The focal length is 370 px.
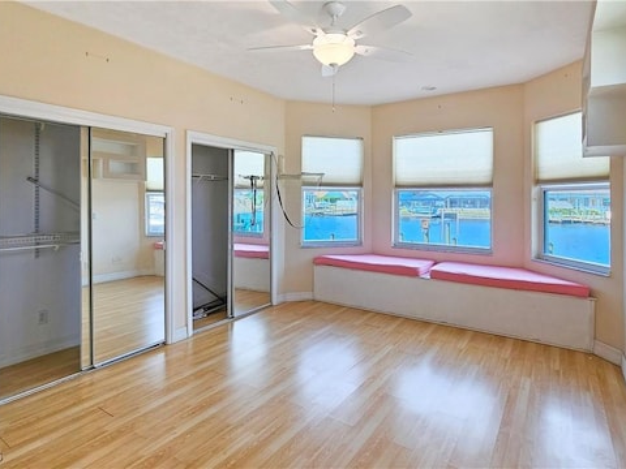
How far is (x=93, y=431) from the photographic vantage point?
2353mm

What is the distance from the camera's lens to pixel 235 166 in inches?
180

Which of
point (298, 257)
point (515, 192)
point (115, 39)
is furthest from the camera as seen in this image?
point (298, 257)

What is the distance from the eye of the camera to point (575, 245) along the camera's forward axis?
11.8ft

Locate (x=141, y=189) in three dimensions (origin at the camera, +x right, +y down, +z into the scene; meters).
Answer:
(-1.59, -0.42, 3.67)

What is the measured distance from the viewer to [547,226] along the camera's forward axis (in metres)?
3.98

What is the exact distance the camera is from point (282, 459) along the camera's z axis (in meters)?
2.03

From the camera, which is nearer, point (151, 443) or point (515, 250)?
point (151, 443)

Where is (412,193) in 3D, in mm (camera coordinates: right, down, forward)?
(1393, -567, 5078)

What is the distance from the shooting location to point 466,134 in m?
4.59

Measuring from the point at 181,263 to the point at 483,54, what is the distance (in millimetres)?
3544

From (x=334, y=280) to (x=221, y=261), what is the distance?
1.52 meters

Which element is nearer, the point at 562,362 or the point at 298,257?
the point at 562,362

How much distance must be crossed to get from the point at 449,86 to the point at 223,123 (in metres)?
2.64

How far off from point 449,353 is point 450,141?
2.72 metres

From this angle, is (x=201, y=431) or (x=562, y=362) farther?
(x=562, y=362)

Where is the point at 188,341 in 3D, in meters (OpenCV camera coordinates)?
(-1.23, 1.08, 3.86)

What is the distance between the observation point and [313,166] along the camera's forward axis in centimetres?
526

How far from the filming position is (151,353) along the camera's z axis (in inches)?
141

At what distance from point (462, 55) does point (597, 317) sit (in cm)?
271

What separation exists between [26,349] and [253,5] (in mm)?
3388

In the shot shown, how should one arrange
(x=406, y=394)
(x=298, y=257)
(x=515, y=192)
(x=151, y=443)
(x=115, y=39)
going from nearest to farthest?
(x=151, y=443) < (x=406, y=394) < (x=115, y=39) < (x=515, y=192) < (x=298, y=257)

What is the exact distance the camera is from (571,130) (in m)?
3.54
